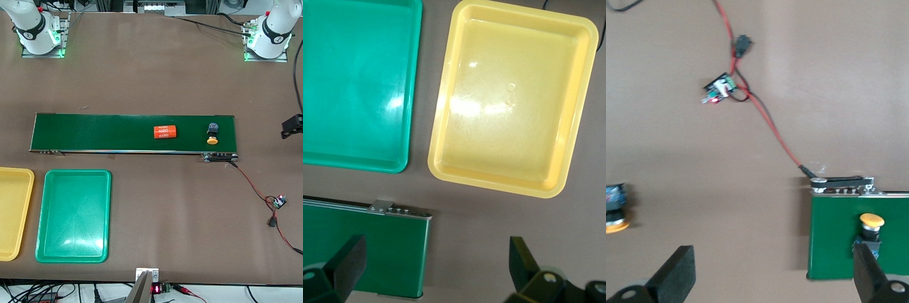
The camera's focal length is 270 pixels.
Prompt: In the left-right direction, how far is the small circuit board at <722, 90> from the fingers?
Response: left by 11.3 centimetres

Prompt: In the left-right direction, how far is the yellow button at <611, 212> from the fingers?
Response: left by 29.7 centimetres

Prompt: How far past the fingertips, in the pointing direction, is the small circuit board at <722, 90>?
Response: 31.6 centimetres

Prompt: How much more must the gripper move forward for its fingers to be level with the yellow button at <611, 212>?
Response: 28.3 centimetres

